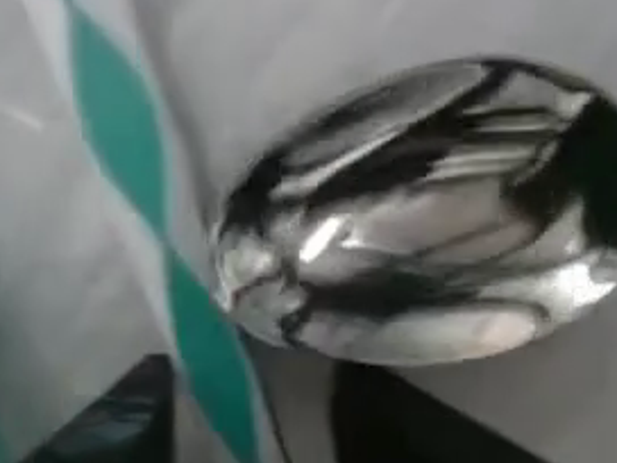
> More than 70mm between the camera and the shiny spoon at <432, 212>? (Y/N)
Y.
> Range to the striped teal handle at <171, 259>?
Approx. 8.8cm.
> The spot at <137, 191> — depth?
Approx. 8.9cm.
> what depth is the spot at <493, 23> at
Approx. 9.2cm.
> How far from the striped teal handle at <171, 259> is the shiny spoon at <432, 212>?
Approx. 3.1cm.
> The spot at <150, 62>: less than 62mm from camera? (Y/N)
N.
